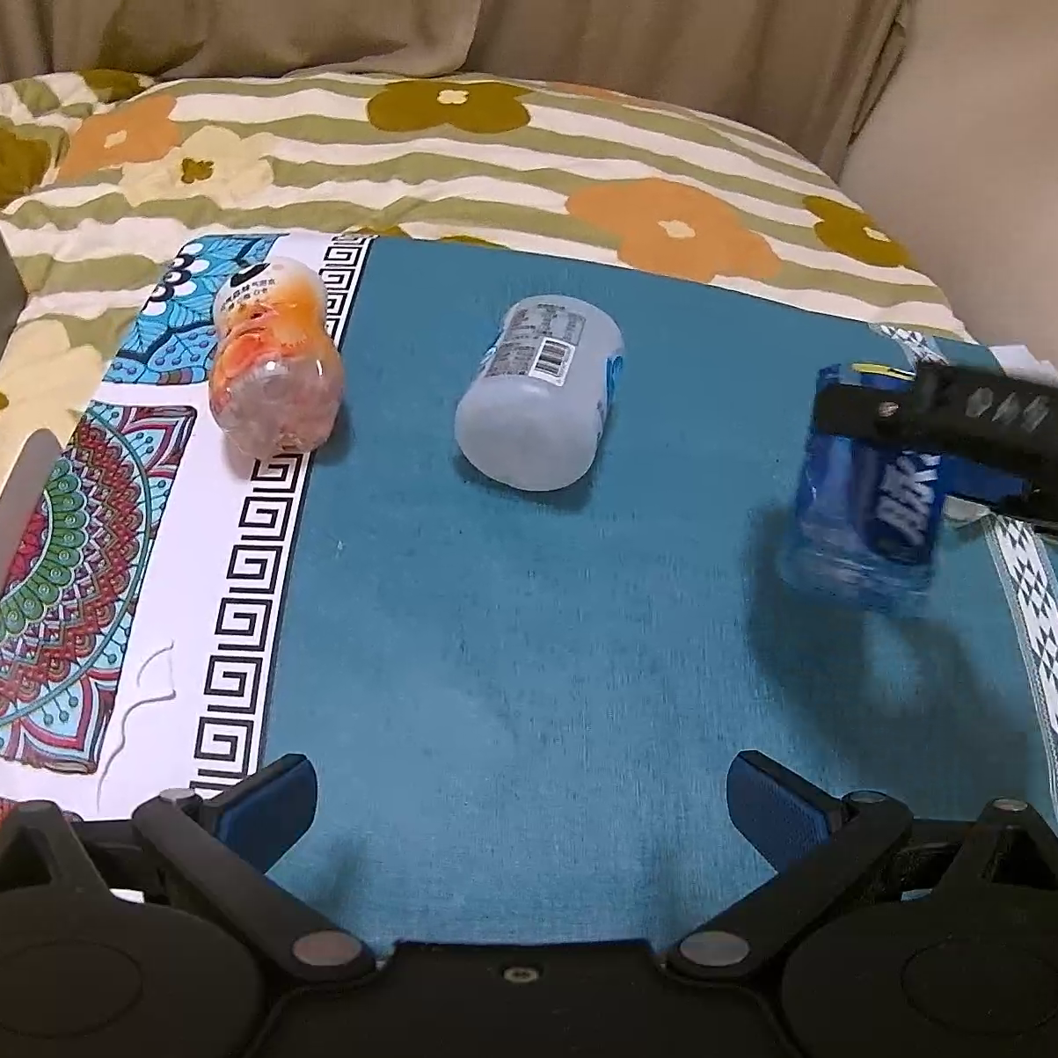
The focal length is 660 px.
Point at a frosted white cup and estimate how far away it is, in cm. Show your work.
Position in the image: (540, 397)
Edge pixels: (478, 369), (608, 416)
Size in pixels = √((608 − 478)² + (416 − 369)²) = 138 px
Actual size ≈ 5.6 cm
Depth = focal length × actual size / size in pixels = 660 × 5.6 / 138 = 26.8 cm
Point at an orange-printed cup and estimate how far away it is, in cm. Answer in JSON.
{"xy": [276, 361], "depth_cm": 23.3}
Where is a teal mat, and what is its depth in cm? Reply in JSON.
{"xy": [536, 634], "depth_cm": 26.2}
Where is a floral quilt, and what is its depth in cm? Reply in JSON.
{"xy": [448, 168], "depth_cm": 75.2}
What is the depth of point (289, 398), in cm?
24.6
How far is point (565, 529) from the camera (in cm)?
28.7
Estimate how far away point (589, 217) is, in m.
0.744
